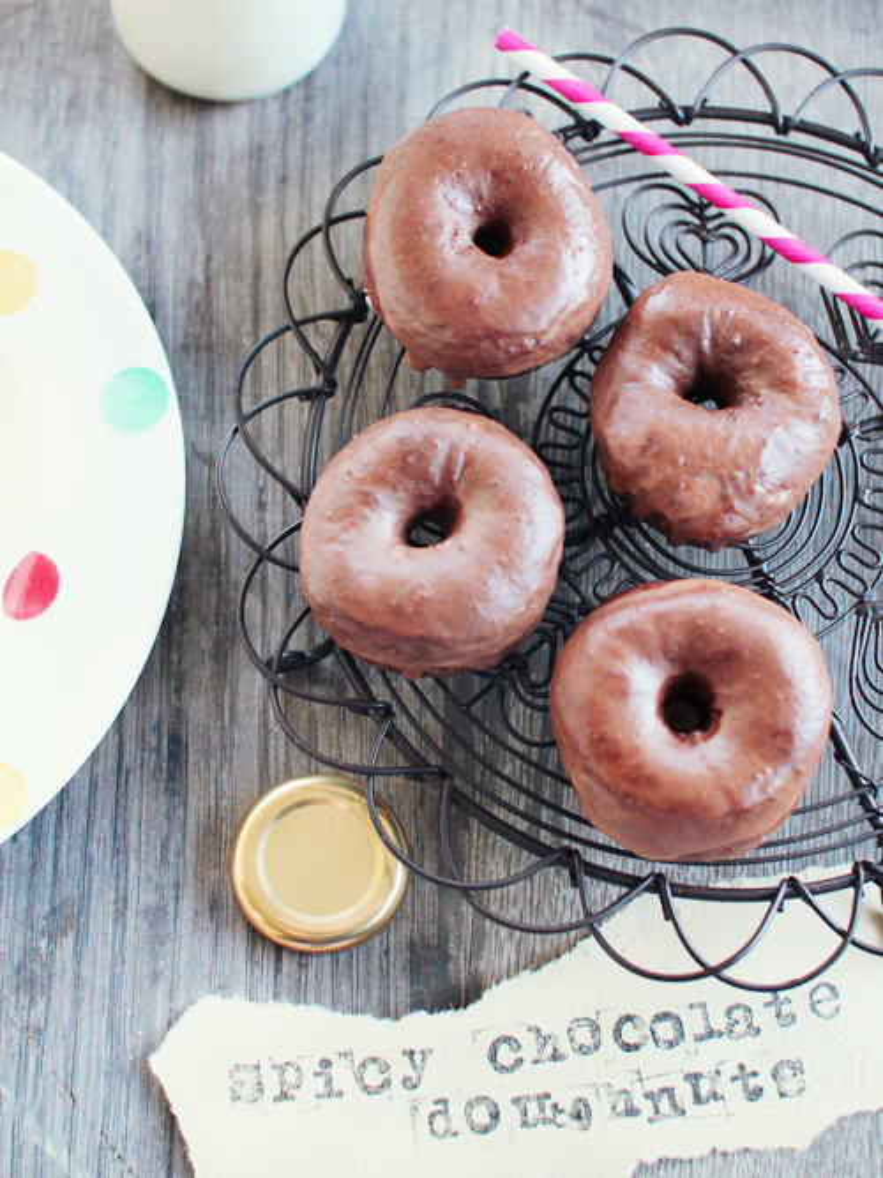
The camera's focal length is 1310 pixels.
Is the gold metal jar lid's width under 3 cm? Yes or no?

no

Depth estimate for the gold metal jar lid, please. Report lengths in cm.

36.2 cm

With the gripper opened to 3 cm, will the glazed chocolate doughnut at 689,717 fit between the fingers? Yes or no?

no

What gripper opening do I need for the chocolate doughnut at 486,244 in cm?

6.7 cm

